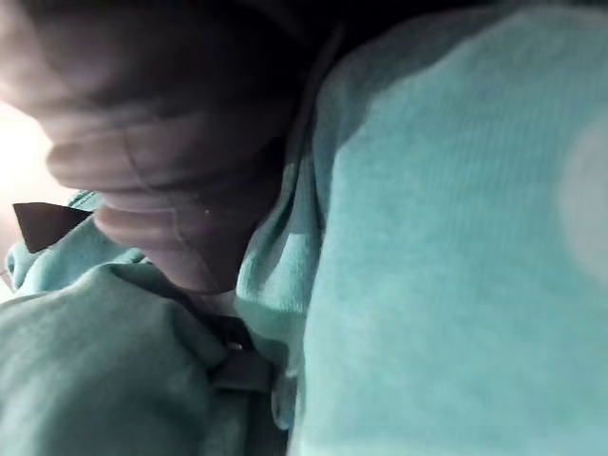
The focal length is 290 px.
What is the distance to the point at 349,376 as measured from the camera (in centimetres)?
5.8

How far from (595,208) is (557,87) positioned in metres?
0.033

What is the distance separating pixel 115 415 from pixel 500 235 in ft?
0.387

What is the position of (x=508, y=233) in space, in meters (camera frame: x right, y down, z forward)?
(0.052, -0.001, 0.070)

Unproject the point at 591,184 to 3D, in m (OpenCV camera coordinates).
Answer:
(0.076, -0.014, 0.073)

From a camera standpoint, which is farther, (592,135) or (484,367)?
(592,135)

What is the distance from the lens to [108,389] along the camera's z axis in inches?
2.77

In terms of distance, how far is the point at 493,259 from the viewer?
0.066 metres

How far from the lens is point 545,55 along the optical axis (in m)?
0.065

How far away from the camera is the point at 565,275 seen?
5.3cm

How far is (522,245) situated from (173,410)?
0.311 feet

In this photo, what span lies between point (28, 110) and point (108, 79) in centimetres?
3.5

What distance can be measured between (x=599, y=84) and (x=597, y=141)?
1.6 cm

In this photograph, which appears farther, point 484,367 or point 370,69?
point 370,69

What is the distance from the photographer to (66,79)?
0.246 ft

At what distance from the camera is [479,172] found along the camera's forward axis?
82mm

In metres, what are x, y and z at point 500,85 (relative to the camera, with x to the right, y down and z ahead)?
(0.045, -0.034, 0.063)

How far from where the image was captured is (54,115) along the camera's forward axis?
0.279ft

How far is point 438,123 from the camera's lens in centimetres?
7.2

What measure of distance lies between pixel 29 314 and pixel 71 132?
0.056 metres
